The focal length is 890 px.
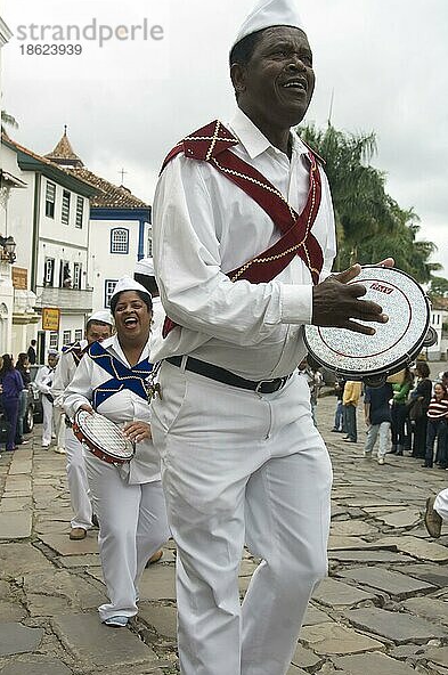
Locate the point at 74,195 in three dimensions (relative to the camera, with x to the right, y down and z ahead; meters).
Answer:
(-7.19, -6.84, 43.04)

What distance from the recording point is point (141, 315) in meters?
5.14

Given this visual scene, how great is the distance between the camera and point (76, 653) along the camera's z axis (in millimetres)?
4352

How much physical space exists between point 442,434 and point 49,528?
807 centimetres

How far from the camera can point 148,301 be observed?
5.18 meters

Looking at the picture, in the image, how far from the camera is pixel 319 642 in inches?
180

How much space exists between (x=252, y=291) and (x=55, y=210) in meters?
38.9

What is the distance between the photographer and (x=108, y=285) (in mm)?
50535

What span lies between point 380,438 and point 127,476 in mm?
9843

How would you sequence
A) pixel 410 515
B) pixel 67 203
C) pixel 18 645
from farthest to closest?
pixel 67 203, pixel 410 515, pixel 18 645

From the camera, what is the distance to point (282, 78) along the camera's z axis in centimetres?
287

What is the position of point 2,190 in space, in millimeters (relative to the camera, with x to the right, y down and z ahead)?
(-7829, -5186, 31630)

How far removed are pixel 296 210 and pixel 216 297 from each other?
0.54 m

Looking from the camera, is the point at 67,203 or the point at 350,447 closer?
the point at 350,447

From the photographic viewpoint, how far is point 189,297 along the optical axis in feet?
8.74

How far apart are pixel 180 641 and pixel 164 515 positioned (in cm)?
221

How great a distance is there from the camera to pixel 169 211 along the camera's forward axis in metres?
2.78

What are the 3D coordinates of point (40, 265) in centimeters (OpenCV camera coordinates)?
(-803, -317, 3907)

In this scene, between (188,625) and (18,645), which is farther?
(18,645)

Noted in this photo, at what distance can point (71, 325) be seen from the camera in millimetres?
44036

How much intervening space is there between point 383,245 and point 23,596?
40.1 metres

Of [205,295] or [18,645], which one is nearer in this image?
[205,295]

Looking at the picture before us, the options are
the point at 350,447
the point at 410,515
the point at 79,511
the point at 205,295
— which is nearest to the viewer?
the point at 205,295
